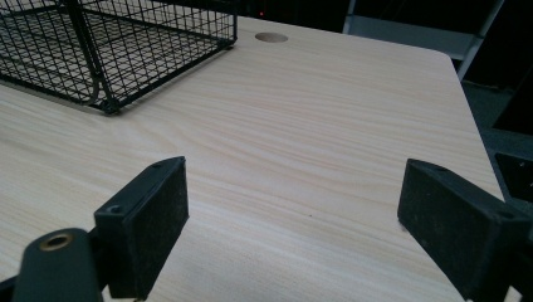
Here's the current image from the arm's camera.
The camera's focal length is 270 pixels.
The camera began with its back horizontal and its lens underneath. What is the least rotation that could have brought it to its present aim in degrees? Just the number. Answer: 51
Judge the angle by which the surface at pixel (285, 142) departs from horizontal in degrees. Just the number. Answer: 0
